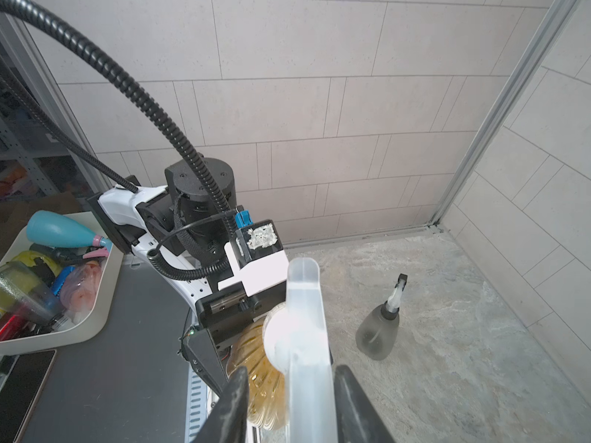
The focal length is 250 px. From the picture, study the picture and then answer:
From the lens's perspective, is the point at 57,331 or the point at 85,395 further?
the point at 57,331

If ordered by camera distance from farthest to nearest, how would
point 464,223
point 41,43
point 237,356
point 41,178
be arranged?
point 41,178, point 464,223, point 41,43, point 237,356

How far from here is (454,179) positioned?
0.822 m

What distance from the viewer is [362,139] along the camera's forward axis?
2.224 feet

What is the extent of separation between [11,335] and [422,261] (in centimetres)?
105.3

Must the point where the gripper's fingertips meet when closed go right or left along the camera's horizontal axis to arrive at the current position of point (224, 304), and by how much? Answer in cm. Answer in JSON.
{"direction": "left", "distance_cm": 6.9}

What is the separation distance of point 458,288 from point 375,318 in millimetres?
362

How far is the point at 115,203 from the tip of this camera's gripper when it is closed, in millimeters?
390

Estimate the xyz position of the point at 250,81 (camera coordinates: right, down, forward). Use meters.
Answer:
(-0.094, -0.274, 0.535)

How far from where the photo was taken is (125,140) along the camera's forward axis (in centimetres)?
55.8

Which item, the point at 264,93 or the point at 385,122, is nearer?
the point at 264,93

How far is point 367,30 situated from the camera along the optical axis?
1.708ft

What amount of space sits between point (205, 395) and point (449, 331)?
60.1 cm

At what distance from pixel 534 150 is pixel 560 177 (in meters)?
0.083

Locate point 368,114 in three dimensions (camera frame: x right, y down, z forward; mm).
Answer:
(183, -247, 637)

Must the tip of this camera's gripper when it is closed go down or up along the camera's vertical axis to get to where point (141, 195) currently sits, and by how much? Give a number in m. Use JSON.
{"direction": "up", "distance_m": 0.088}

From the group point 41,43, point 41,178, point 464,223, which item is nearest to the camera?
point 41,43

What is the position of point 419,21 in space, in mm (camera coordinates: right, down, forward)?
(251, -377, 528)

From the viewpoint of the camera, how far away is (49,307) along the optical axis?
1.747ft

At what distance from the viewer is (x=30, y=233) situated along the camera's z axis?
2.017 ft

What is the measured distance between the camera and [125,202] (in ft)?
1.155

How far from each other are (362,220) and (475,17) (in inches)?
21.23

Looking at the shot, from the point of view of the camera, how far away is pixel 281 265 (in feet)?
0.627

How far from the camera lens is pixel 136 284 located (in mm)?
665

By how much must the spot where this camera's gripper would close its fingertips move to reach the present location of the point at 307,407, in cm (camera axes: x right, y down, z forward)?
(0.5, -0.5, -2.2)

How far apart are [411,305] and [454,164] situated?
17.40 inches

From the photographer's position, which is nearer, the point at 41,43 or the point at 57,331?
the point at 41,43
